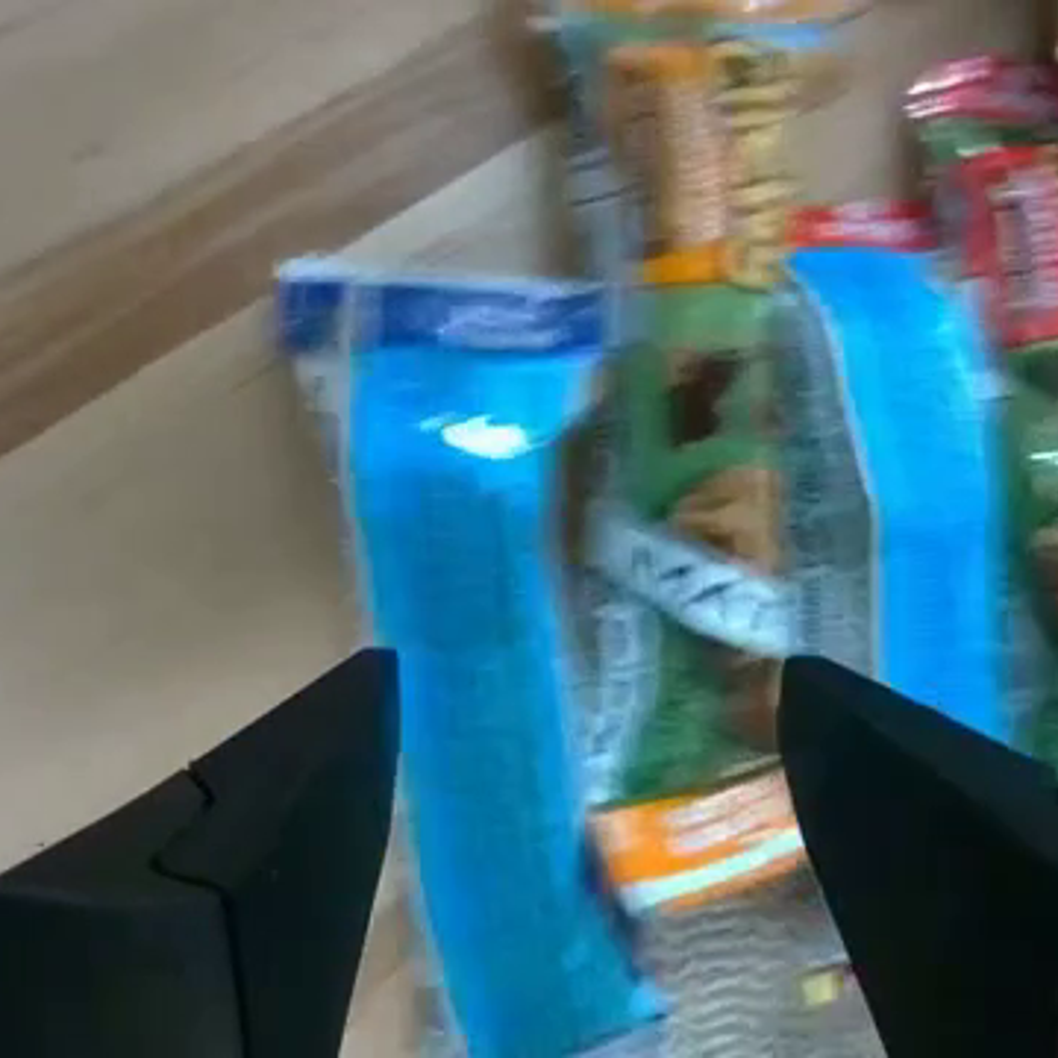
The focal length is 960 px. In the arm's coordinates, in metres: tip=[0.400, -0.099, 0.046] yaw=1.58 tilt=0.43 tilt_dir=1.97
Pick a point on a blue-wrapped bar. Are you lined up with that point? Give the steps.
Blue-wrapped bar: at (471, 733)
Going straight down, the gripper lands at: (534, 650)
Gap right in the picture ≈ -0.008 m
Gap up in the picture ≈ -0.011 m
Picture right, in the arm's axes = (cos(yaw), sin(yaw)) = (cos(1.58), sin(1.58)) = (-0.009, 1.000)
Picture up, in the arm's axes = (-sin(yaw), cos(yaw)) = (-1.000, -0.009)
Move = gap right · picture right + gap up · picture up = -0.008 · (-0.009, 1.000) + (-0.011) · (-1.000, -0.009) = (0.011, -0.008) m
Goal = tip + move = (0.400, -0.099) + (0.011, -0.008) = (0.411, -0.107) m
Distance to move = √(0.011² + (-0.008)²) = 0.014 m
Lined up (within 0.02 m)? 0.014 < 0.02, so yes
